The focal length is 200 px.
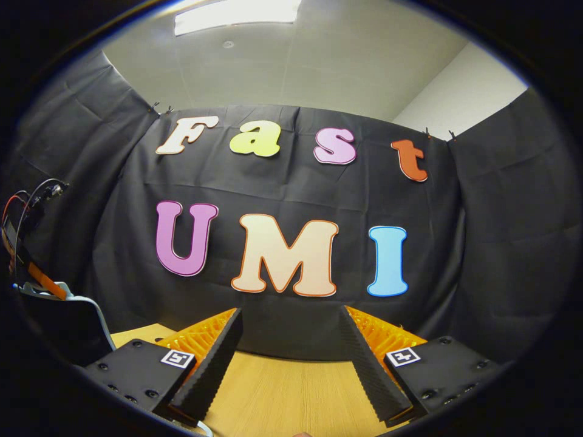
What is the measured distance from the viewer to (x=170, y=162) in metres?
0.796

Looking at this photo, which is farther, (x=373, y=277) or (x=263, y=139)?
(x=263, y=139)

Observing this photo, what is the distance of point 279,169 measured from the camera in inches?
32.39

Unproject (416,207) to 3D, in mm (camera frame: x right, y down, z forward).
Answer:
(583, -60, 778)

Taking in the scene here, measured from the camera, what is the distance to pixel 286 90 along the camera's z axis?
193.9 centimetres

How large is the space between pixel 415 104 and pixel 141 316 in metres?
3.113

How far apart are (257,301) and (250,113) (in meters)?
1.077

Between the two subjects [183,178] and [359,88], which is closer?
[183,178]

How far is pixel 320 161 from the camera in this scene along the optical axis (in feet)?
2.766

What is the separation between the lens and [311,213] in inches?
29.66

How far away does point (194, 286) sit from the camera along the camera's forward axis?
2.069 feet

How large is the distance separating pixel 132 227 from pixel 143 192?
19.2cm

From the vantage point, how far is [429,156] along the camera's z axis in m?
0.872

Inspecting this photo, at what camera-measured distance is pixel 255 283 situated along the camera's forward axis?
64.7cm

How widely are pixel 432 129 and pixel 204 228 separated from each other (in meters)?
2.045

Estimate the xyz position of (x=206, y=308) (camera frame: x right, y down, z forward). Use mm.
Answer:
(-324, 381, 615)

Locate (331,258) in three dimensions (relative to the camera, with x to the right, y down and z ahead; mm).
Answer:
(151, 171, 705)

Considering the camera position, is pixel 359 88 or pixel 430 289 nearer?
pixel 430 289

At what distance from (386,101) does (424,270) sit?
230.8 centimetres

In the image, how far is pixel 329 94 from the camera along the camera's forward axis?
1.930 metres

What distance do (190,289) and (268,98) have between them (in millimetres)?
2577

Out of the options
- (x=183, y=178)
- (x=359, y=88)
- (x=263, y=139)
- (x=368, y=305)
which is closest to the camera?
(x=368, y=305)

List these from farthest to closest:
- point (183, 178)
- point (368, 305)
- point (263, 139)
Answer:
point (263, 139), point (183, 178), point (368, 305)
